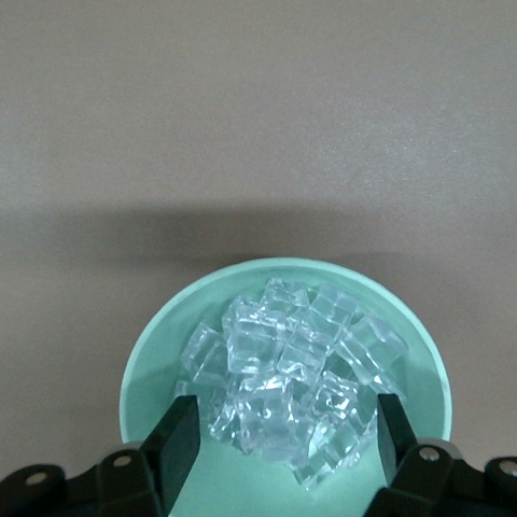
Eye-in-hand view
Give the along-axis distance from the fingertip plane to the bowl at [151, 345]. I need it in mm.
8
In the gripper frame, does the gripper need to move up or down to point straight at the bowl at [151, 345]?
up
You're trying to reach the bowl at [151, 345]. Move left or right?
left
